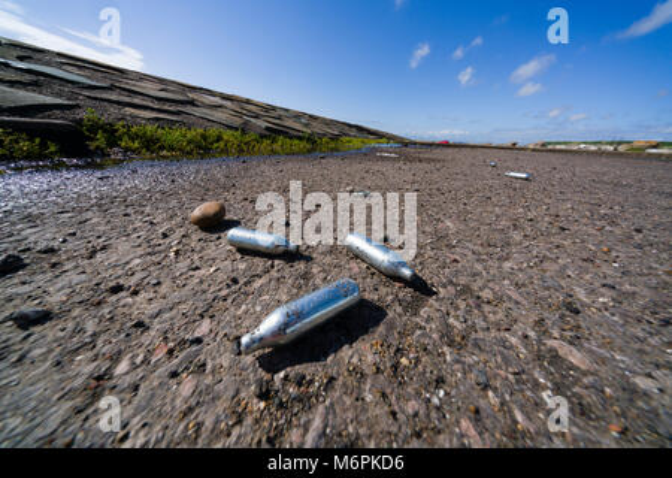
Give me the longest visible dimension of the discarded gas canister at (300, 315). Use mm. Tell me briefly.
Looks like 60mm.
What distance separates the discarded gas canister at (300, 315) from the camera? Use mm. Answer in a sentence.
I'd say 126mm.
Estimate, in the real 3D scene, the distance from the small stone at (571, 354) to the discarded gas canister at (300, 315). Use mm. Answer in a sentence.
That's roughly 121mm.
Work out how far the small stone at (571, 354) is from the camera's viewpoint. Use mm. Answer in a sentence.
That's 124mm.
